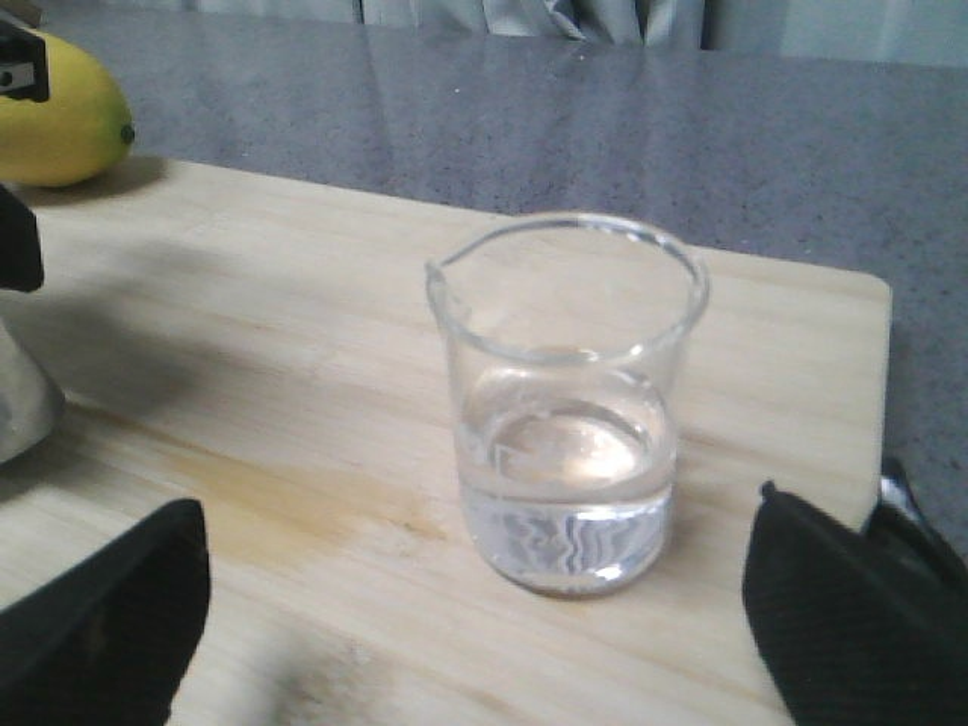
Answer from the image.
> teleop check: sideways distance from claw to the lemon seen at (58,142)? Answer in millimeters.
170mm left
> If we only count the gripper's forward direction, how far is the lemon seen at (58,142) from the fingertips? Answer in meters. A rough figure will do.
about 0.21m
